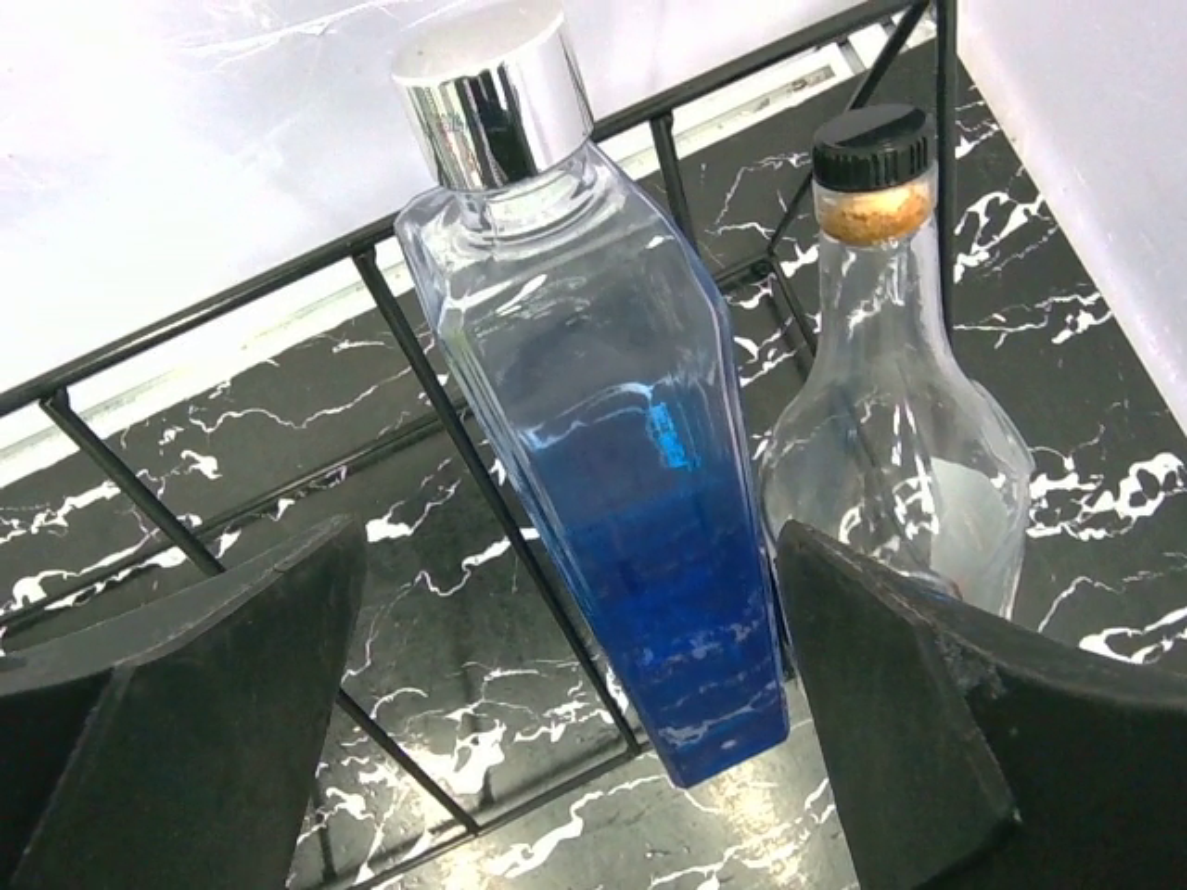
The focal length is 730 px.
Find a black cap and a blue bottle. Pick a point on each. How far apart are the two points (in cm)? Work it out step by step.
Black cap: at (867, 149), depth ≈ 17.1 cm
Blue bottle: at (579, 319), depth ≈ 14.2 cm
Offset across the image ≈ 8.2 cm
Depth offset = 17.1 - 14.2 = 2.9 cm
Total distance = √(offset across the image² + depth offset²) = √(8.2² + 2.9²) = 8.7 cm
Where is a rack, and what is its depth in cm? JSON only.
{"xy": [47, 390], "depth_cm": 17.5}
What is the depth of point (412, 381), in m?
0.39
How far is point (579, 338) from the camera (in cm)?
14.4
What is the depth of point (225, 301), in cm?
17.6
